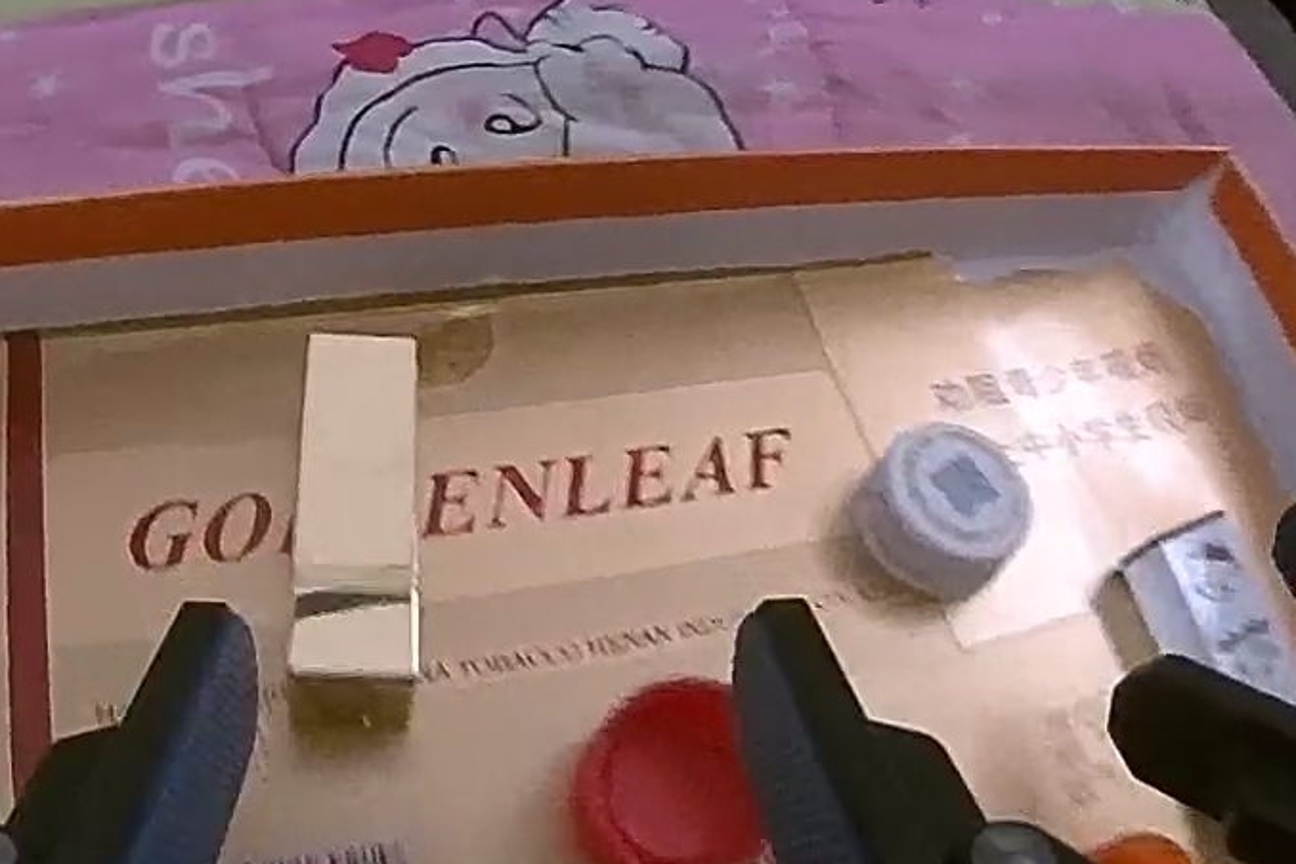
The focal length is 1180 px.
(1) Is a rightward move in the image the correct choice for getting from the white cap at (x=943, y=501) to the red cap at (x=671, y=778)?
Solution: no
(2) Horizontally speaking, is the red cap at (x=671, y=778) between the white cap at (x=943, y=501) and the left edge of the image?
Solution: yes
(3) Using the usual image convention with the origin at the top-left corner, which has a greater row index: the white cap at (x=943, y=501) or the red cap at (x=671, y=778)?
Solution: the red cap
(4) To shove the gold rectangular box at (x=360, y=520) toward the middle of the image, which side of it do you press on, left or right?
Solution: left
